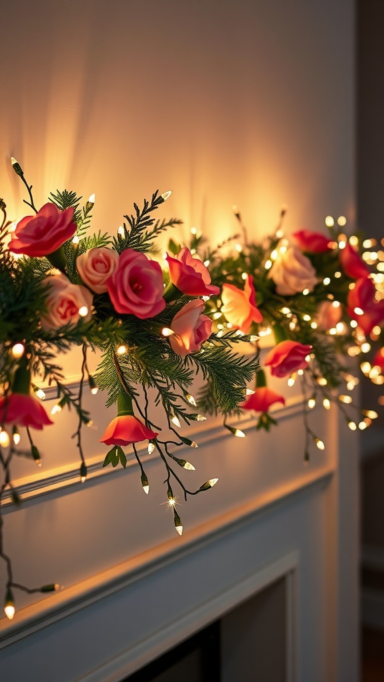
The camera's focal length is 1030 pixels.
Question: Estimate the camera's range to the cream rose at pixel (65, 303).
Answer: 1.06 m

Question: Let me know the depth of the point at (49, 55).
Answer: 1.30 m

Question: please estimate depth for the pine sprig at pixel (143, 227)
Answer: 1.18 m

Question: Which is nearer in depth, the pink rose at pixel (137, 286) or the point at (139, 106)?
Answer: the pink rose at pixel (137, 286)

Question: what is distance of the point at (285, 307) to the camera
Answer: 1.57 m

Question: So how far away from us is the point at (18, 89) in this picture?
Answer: 1.26 m

